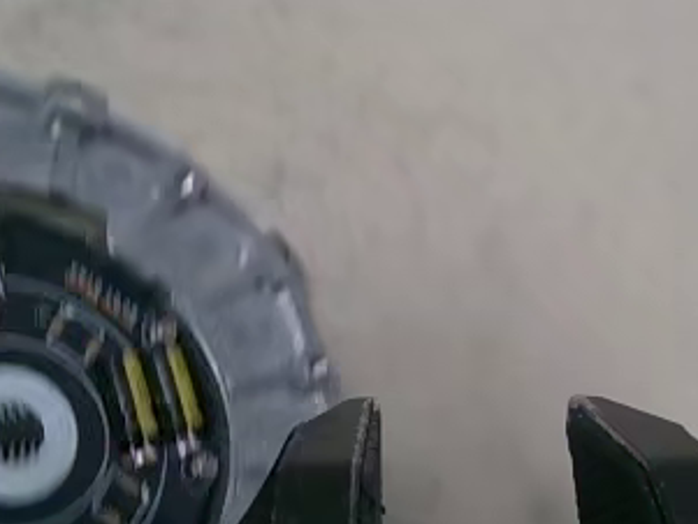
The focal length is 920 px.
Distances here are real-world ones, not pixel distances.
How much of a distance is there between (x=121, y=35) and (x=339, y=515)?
4.07 inches

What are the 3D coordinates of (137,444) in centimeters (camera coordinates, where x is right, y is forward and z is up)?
(-2.5, 10.7, -2.2)

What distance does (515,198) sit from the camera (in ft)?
0.55

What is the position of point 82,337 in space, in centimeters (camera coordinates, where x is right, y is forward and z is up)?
(-3.1, 10.9, -0.9)

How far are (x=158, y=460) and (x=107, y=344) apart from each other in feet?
0.05

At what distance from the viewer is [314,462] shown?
0.249 feet

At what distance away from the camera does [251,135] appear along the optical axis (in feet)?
0.49

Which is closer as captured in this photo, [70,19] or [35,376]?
[35,376]

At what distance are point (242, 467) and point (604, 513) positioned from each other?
4.7 centimetres

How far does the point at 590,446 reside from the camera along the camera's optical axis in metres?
0.09

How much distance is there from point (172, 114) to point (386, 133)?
0.04m

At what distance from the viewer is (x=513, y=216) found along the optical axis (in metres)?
0.17

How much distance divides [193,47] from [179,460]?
7.4 centimetres

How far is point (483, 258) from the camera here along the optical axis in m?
0.16

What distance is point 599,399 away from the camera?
0.312 ft

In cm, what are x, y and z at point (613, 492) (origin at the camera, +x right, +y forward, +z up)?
(2.3, 7.9, -2.0)

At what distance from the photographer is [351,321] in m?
0.14

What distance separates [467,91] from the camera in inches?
6.89
